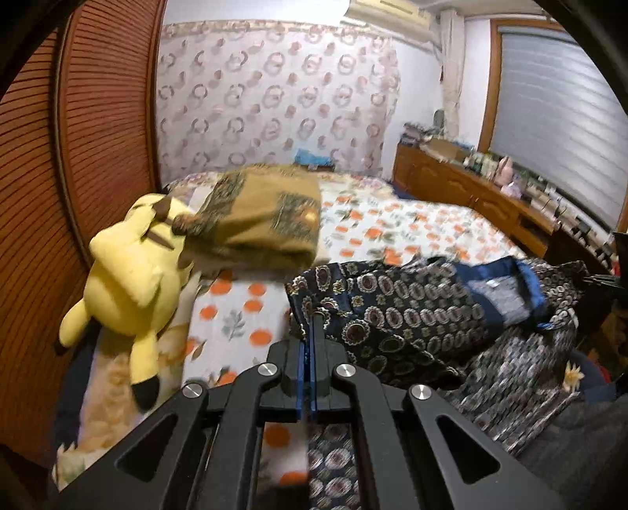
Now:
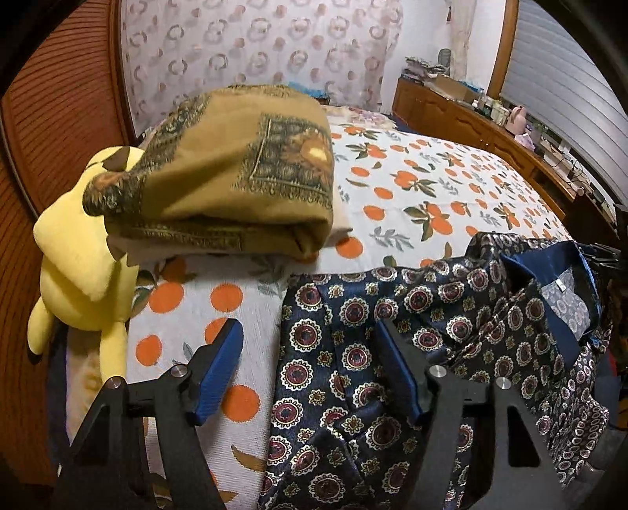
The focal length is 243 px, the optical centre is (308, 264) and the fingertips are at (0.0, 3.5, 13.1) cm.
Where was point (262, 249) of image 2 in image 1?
[278, 266]
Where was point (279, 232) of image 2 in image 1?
[288, 258]
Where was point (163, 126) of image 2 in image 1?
[217, 191]
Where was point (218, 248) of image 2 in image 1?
[253, 264]
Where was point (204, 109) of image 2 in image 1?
[244, 183]
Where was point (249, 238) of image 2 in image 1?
[272, 259]
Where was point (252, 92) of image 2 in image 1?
[272, 172]
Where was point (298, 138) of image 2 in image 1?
[300, 208]
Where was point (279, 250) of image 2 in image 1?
[287, 267]
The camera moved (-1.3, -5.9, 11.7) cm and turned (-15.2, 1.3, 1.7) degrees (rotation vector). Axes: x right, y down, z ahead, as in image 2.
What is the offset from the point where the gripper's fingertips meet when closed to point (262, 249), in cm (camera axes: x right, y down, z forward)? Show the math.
In image 1: (278, 266)
Lens distortion: small
Corrected for the turn = (278, 266) rotated by (15.2, -1.3, -1.7) degrees = (270, 201)
Parallax in y = 201 - 249 = -48 px
Pixels from centre = 201 - 264 = -63 px
Depth = (focal length * move down - pixels from centre * move ahead) / parallax = (243 * (-5.9) - (-63) * 11.7) / (-48) = (-1433.7 - (-737.1)) / (-48) = -696.6 / (-48) = 14.5 cm
Right of the camera = (x - centre x) * depth / focal length = (262 - 308) * 14.5 / 243 = -2.7 cm
Down from the camera = (y - centre y) * depth / focal length = (249 - 264) * 14.5 / 243 = -0.9 cm
From the fingertips = (right, down, depth) - fingertips = (-2.7, -0.9, 14.5) - (0.0, 3.5, 13.1) = (-2.7, -4.4, 1.4) cm
Is that point where the fingertips would close? no
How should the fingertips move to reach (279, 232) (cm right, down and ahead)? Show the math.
In image 1: (288, 258)
Lens distortion: small
Corrected for the turn = (288, 258) rotated by (15.2, -1.3, -1.7) degrees = (280, 192)
Parallax in y = 192 - 232 = -40 px
Pixels from centre = 192 - 264 = -72 px
Depth = (focal length * move down - pixels from centre * move ahead) / parallax = (243 * (-5.9) - (-72) * 11.7) / (-40) = (-1433.7 - (-842.4)) / (-40) = -591.3 / (-40) = 14.8 cm
Right of the camera = (x - centre x) * depth / focal length = (279 - 308) * 14.8 / 243 = -1.8 cm
Down from the camera = (y - centre y) * depth / focal length = (232 - 264) * 14.8 / 243 = -1.9 cm
From the fingertips = (right, down, depth) - fingertips = (-1.8, -1.9, 14.8) - (0.0, 3.5, 13.1) = (-1.8, -5.4, 1.7) cm
Is that point where the fingertips would close? no
